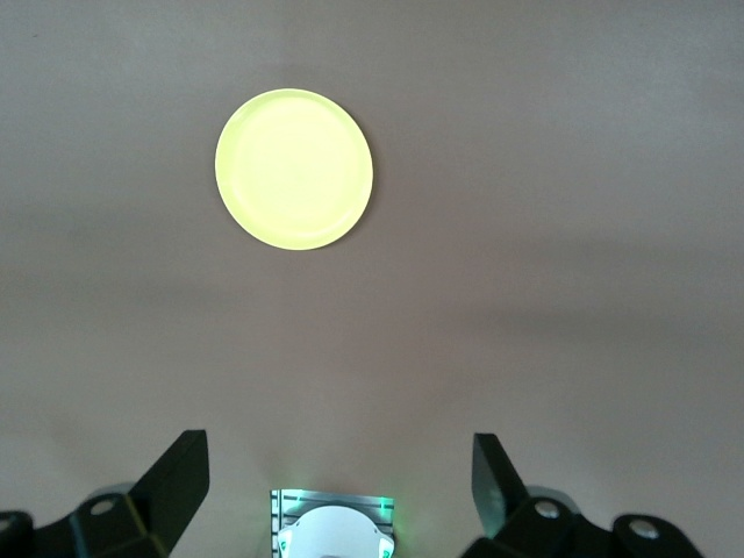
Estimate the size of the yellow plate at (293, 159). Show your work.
Actual size ~ 18.6 cm
Edges: (294, 90), (294, 249)
Size in pixels = 249 - 90 = 159 px
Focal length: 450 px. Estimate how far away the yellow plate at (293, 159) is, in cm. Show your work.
Depth = focal length * actual size / size in pixels = 450 * 18.6 / 159 = 52.6 cm
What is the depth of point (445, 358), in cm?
62.4
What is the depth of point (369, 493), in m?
0.709
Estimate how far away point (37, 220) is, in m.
0.576
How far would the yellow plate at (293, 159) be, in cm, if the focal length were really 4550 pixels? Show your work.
Depth = focal length * actual size / size in pixels = 4550 * 18.6 / 159 = 532.3 cm
